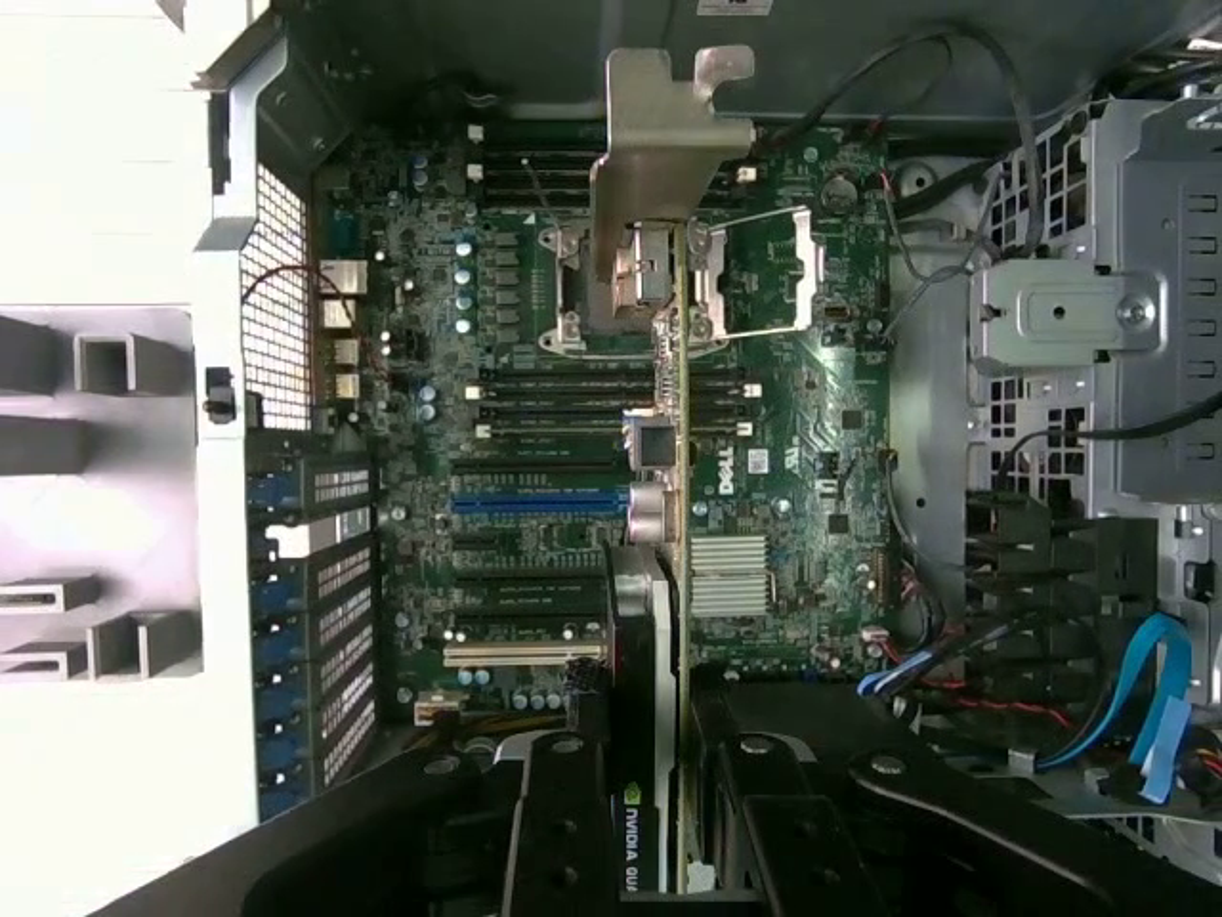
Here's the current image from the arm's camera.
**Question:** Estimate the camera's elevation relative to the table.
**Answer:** 43.0 centimetres

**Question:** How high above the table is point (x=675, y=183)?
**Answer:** 29.8 centimetres

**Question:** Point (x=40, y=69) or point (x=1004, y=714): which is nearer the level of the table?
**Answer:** Point (x=40, y=69)

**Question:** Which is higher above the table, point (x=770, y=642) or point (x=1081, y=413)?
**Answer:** Point (x=1081, y=413)

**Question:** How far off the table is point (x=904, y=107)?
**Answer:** 3.2 centimetres

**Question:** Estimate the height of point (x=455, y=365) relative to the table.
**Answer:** 1.8 centimetres

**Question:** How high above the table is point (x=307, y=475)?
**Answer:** 11.9 centimetres

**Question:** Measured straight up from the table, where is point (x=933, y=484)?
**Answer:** 0.0 centimetres

